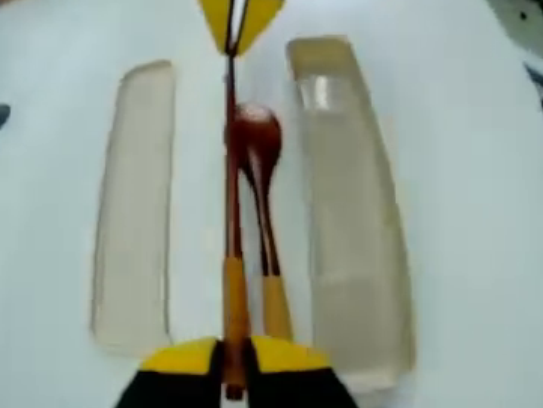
- point (196, 5) depth: 29.7cm.
- point (118, 381) depth: 15.9cm.
- point (80, 27) depth: 32.4cm.
- point (97, 280) depth: 18.6cm.
- point (325, 264) depth: 17.8cm.
- point (345, 106) depth: 21.8cm.
